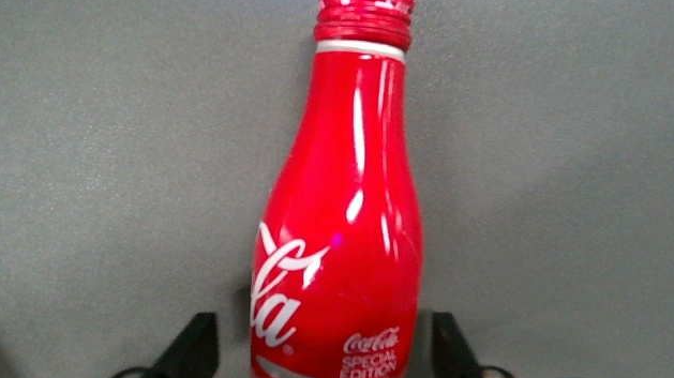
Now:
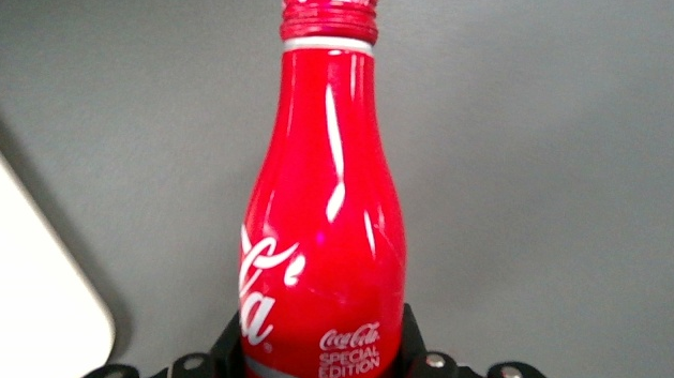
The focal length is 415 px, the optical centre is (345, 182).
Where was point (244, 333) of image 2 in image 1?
on the gripper
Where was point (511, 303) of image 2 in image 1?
out of view
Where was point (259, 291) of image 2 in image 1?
moved
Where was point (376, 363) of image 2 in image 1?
moved
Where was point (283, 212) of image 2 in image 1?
moved
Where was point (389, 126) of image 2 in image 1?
[520, 82]
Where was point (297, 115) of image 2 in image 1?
moved
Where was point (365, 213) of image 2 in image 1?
moved
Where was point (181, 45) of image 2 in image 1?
out of view
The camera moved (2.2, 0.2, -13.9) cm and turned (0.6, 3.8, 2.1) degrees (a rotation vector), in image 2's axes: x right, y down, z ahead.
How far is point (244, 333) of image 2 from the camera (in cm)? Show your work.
Match in image 1: it moves with the camera, so can't triangulate
Depth by eye ≈ 11.7 cm
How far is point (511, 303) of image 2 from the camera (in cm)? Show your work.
Match in image 1: out of view, so can't triangulate
Depth by eye ≈ 32.1 cm
